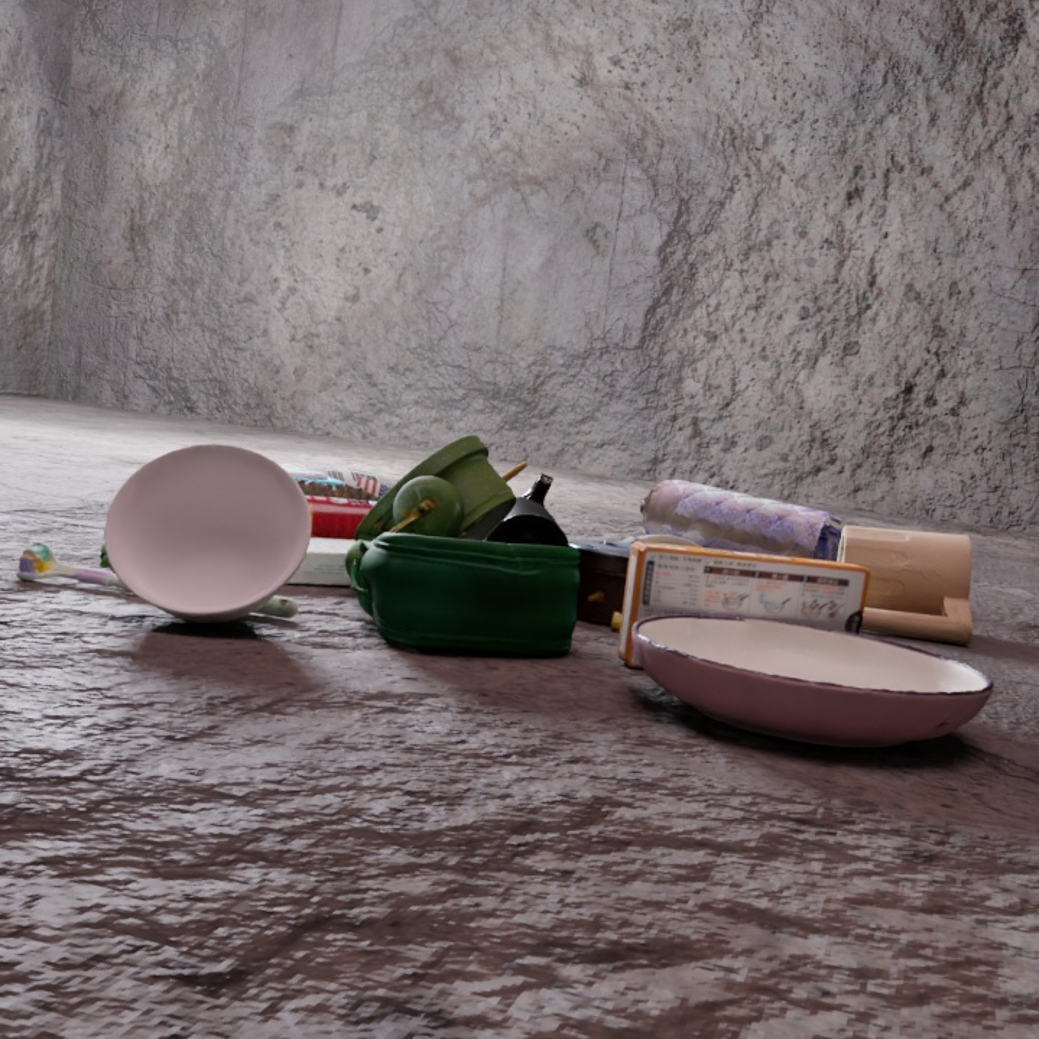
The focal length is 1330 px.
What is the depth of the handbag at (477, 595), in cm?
83.1
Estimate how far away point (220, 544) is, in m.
0.767
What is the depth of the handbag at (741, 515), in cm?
137.7
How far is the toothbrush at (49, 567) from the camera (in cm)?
84.2
